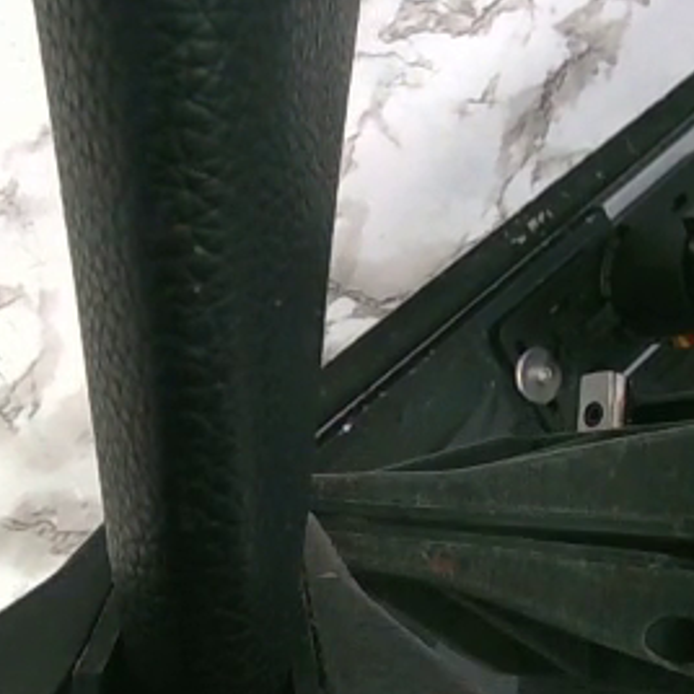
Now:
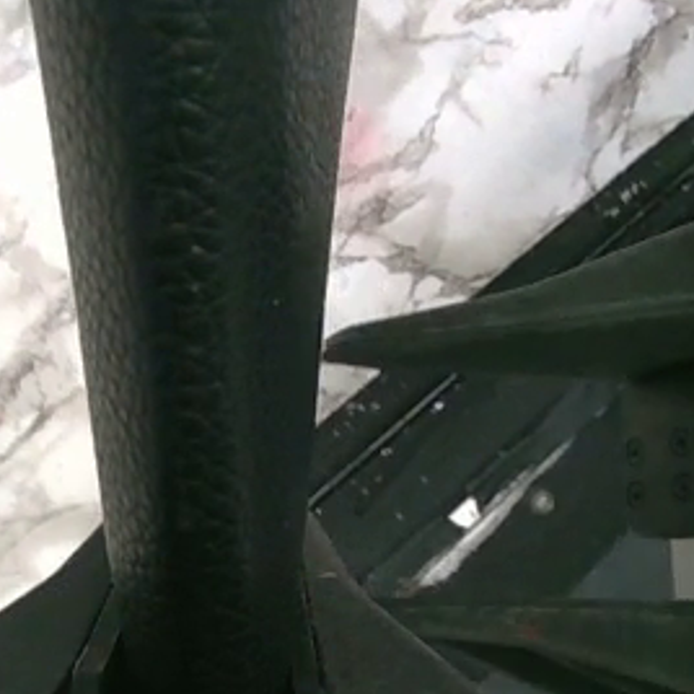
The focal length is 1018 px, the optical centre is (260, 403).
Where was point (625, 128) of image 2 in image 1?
[536, 158]
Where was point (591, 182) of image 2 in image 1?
[502, 210]
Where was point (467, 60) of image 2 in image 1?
[389, 80]
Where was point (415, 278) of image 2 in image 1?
[329, 298]
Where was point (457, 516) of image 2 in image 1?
hidden
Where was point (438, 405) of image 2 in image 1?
[346, 426]
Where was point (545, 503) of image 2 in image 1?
hidden
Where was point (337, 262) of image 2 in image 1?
hidden
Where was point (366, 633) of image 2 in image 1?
on the gripper
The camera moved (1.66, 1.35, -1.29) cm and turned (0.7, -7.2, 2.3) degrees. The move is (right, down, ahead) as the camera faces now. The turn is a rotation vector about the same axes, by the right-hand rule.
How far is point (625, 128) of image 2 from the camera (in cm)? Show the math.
In image 1: (536, 158)
Lens distortion: small
Corrected for the turn = (536, 158) rotated by (-0.7, 7.2, -2.3) degrees = (667, 147)
Parallax in x = 667 - 625 = 42 px
Pixels from centre = 667 - 260 = 407 px
Depth = (focal length * move right - pixels from centre * move ahead) / parallax = (1018 * 1.66 - 407 * (-1.29)) / 42 = (1689.88 - (-525.03)) / 42 = 2214.91 / 42 = 52.7 cm
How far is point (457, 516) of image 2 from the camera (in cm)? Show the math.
In image 1: hidden, so can't triangulate
Estimated depth: about 50.1 cm
